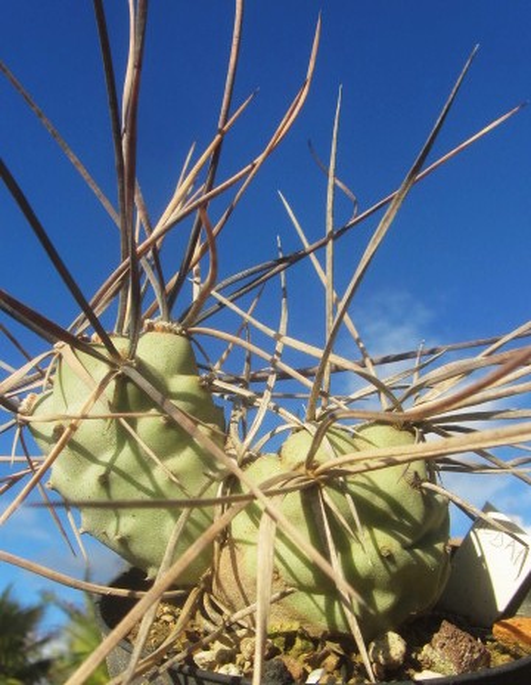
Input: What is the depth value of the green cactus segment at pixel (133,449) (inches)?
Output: about 9.1 inches
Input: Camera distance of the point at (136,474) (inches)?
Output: about 9.1 inches
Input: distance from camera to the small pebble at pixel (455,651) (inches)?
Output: about 9.0 inches
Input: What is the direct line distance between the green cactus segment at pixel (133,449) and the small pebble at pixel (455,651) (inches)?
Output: about 2.8 inches
